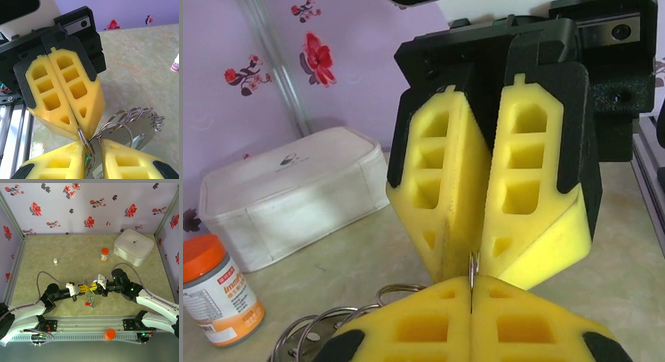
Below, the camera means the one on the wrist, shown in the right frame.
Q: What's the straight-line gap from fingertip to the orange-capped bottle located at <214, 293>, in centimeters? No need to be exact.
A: Roughly 35cm.
